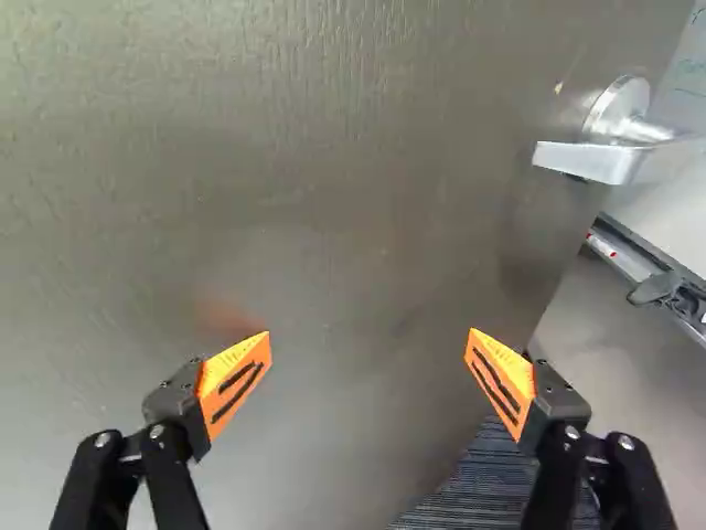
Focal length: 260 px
3D dist pixel (313,195) to pixel (485,61) - 13 cm.
3D dist pixel (157,125) to pixel (288,281) - 10 cm.
3D dist pixel (252,160) to pixel (354,46) - 7 cm.
depth to pixel (485,61) - 15 cm.
deeper object, pixel (313,195) vs pixel (242,101) - Pixel (313,195).
extra camera distance pixel (288,281) compared to pixel (252,160) - 4 cm.
pixel (157,125) depth from viewpoint - 10 cm.
